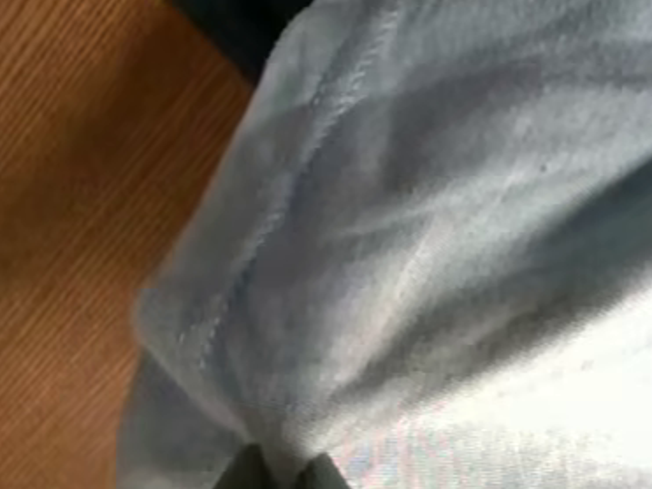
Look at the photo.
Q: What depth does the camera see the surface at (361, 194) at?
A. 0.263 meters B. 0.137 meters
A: B.
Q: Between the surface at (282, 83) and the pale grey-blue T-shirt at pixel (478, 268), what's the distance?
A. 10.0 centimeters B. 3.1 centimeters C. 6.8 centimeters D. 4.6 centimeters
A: C.
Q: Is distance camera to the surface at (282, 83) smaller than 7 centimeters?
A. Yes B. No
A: B.
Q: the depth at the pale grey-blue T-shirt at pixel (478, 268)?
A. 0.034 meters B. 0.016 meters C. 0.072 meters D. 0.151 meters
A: D.
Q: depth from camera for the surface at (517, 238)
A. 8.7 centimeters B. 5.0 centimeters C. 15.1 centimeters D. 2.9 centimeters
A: C.
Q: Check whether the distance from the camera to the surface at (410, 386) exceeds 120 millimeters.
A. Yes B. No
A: A.
